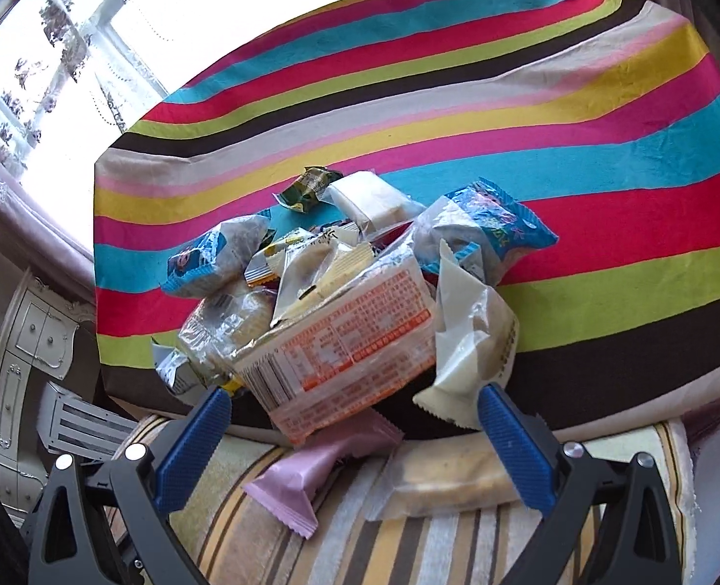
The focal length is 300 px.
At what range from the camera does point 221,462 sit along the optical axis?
15.5 cm

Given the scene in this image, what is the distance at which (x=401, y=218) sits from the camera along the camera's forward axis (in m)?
0.168

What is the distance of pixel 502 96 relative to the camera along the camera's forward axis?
0.254 metres

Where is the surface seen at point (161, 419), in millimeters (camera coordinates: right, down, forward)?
(-178, 112, 208)

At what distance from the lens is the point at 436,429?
0.131m

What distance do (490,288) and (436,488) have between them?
0.278ft

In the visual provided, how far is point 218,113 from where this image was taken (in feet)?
1.358

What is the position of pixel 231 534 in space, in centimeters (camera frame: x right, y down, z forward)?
(-6.3, 11.9, 10.2)

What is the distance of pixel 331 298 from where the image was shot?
115 mm

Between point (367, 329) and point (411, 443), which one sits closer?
point (367, 329)

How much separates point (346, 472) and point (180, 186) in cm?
44.3

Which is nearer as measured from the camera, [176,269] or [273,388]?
[273,388]

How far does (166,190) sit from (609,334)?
530 mm

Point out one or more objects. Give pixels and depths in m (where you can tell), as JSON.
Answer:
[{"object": "clear-wrapped bar", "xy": [448, 480]}, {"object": "pink packet", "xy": [316, 466], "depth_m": 0.115}, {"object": "white packet", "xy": [468, 353], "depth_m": 0.097}, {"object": "white cabinet", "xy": [29, 353]}, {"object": "striped plush cushion", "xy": [356, 558], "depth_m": 0.085}]

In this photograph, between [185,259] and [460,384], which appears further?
[185,259]

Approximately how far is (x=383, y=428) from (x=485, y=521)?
0.067 metres

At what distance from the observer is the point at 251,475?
5.55 inches

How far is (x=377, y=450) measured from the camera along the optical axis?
0.133 meters
